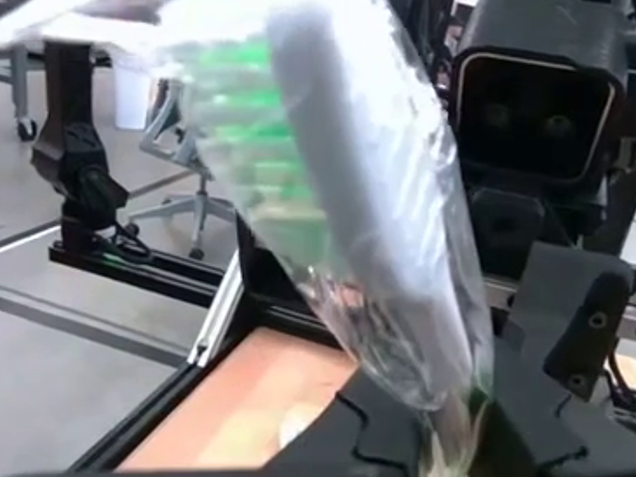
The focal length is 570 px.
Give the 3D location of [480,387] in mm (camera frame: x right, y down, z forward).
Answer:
(23, 21, 79)

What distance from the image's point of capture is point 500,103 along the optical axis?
0.17 meters

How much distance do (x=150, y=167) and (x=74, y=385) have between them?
2122mm

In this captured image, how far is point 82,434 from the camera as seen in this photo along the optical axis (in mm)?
1629

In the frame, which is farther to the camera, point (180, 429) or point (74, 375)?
point (74, 375)

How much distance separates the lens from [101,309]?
223.3cm

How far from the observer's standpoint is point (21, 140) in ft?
12.82

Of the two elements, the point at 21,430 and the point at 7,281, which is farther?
the point at 7,281

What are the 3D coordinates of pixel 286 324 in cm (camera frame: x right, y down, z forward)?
(-3.5, 10.1, 67.1)

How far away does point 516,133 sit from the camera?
7.00 inches

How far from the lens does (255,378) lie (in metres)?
0.58

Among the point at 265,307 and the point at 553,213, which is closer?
the point at 553,213

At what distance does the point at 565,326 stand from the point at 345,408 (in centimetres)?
9.0

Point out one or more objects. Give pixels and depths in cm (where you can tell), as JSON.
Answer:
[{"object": "green bristles", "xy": [237, 93]}, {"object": "wrapped toothbrush", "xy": [433, 387], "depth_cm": 8.0}]

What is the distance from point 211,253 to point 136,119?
1.69 metres

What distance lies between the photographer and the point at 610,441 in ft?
0.20

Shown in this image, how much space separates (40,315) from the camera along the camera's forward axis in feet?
7.00

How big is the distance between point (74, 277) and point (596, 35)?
8.199 ft
